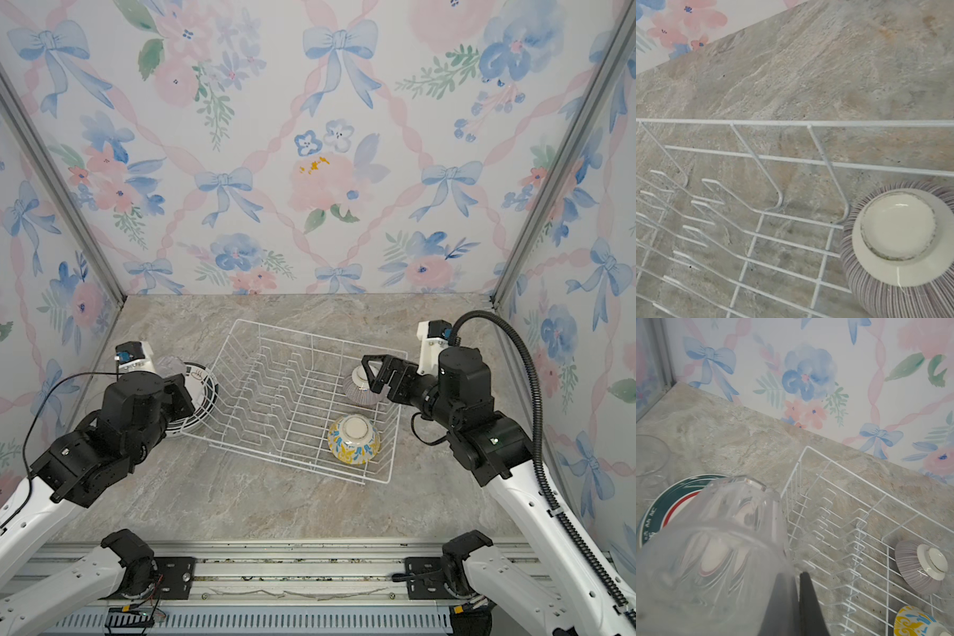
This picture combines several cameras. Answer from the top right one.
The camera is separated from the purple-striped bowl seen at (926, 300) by 30.5 centimetres.
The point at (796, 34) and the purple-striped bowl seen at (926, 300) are 38.0 centimetres apart.
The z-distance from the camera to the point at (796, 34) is 57.7 centimetres.
